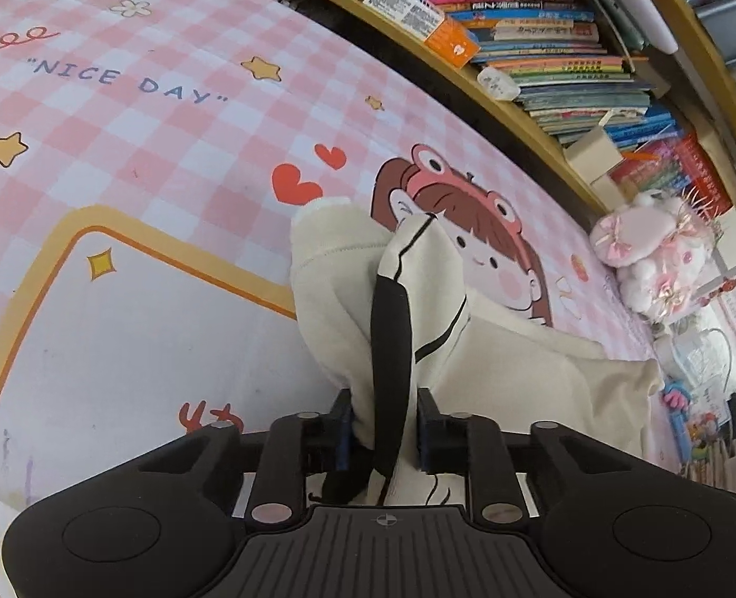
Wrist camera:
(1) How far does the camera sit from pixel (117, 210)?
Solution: 0.155m.
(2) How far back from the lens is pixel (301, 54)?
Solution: 0.302m.
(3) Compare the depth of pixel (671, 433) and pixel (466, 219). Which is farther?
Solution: Pixel (671, 433).
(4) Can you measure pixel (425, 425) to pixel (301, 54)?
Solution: 0.331m.
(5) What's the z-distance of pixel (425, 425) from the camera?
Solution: 0.106m.
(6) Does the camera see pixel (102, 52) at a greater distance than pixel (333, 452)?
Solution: Yes.
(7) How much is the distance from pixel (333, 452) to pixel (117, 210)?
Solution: 0.149m.
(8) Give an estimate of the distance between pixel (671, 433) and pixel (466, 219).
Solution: 0.448m.
